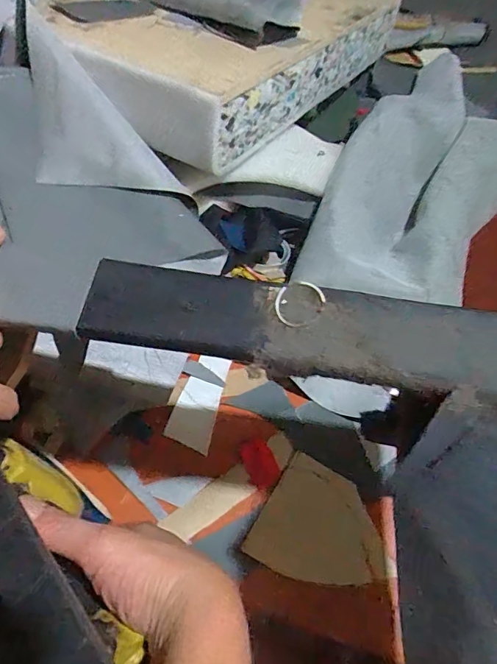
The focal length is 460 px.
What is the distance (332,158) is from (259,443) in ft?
1.472

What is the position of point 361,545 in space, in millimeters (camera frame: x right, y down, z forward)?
(112, 212, 455)

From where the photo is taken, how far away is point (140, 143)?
1.804ft

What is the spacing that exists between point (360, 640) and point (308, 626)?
0.047 metres

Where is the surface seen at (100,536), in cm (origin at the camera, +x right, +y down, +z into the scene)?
(-8.4, 11.6, 26.1)

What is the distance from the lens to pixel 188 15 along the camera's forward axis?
0.637 metres

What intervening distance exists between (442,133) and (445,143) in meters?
0.030

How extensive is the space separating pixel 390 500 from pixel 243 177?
0.435 metres

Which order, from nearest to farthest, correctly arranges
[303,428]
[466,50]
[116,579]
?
[116,579] < [303,428] < [466,50]

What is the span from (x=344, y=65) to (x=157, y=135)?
0.399 m

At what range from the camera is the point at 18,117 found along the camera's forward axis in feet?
1.673

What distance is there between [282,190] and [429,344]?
0.434 m

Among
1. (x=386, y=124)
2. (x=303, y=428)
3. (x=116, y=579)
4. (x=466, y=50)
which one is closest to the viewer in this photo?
(x=116, y=579)

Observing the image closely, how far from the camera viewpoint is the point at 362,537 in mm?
460

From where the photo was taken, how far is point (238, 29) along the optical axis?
60.8cm

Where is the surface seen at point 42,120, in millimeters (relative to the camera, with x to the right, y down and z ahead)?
(-232, -238, 515)

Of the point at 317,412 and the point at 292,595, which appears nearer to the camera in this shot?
the point at 292,595

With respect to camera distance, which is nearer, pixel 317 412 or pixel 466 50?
pixel 317 412

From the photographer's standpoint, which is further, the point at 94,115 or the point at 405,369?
the point at 94,115

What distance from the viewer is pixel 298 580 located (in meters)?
0.433

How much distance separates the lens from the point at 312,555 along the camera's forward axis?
0.446 m

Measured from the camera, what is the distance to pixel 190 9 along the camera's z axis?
648 millimetres

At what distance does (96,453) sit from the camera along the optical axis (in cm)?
48.5
